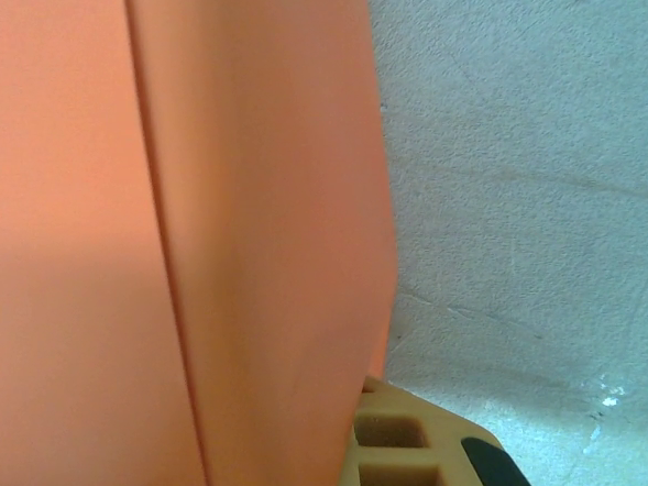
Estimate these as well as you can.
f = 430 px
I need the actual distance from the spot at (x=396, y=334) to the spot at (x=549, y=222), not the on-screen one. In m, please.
0.042 metres

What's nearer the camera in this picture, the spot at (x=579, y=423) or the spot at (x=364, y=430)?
the spot at (x=364, y=430)

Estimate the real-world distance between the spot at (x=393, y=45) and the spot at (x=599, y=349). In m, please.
0.078 metres

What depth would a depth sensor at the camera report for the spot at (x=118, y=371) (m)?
0.044 metres

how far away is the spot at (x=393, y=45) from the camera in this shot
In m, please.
0.092 metres

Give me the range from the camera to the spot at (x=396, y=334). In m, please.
0.105 metres

